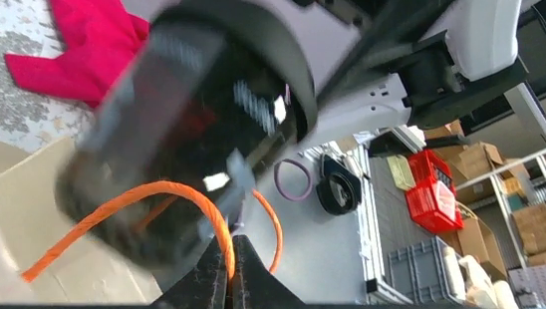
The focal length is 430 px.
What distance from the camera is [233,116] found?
159 millimetres

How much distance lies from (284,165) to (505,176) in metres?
3.922

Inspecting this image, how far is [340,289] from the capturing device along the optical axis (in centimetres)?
81.7

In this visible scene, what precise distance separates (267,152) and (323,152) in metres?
0.855

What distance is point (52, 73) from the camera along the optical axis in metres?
0.542

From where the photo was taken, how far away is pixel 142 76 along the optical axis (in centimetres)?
16.3

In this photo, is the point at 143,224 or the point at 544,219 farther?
the point at 544,219

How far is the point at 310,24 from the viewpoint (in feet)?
2.613

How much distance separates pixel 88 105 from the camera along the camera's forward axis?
57.4cm

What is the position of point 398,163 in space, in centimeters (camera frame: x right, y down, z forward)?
(108.3, 8.8, 384.2)

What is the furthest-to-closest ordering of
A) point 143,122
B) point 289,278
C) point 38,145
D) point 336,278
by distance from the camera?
point 336,278
point 289,278
point 38,145
point 143,122

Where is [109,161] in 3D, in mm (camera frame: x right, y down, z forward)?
(-62, 3, 158)

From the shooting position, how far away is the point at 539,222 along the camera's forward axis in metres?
3.648

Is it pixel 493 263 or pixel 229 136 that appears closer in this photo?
pixel 229 136

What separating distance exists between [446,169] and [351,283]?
365.2cm

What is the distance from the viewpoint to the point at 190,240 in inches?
6.47

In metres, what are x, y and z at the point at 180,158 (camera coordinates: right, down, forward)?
(-0.033, 0.002, 0.153)

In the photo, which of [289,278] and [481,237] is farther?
[481,237]

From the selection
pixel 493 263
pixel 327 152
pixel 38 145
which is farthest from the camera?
pixel 493 263

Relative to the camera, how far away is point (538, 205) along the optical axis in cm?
374.0

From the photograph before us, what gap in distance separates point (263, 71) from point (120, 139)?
59mm

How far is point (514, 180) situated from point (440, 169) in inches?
27.24

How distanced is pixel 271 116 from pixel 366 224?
89.7 centimetres
